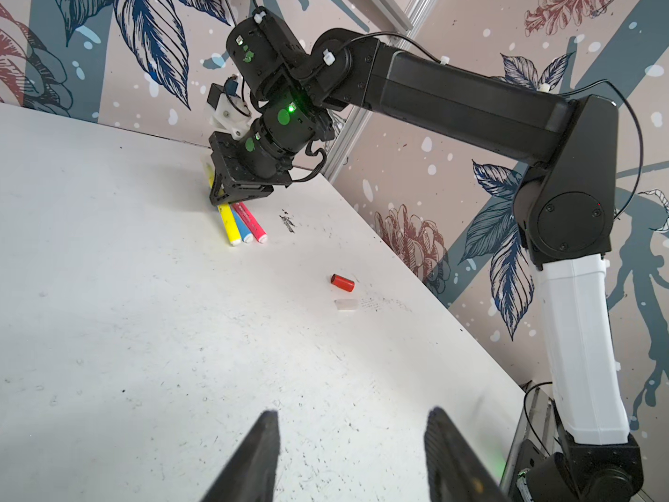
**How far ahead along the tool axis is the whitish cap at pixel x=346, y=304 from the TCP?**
About 13.4 inches, forward only.

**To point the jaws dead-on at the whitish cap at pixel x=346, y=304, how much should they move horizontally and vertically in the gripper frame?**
Shift 0.1 inches left and 8.5 inches down.

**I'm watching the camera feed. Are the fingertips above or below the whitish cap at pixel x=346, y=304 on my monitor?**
The fingertips appear below the whitish cap at pixel x=346, y=304 in the photo.

